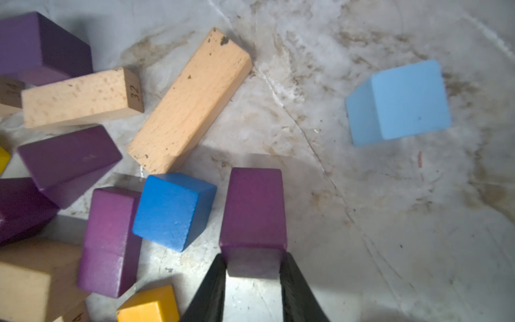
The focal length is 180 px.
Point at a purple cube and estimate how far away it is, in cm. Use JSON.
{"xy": [253, 235], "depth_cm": 7.9}
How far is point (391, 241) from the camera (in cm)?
10.8
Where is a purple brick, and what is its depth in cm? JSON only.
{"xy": [108, 269], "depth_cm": 11.2}
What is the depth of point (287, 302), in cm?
7.6
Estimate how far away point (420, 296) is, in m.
0.105
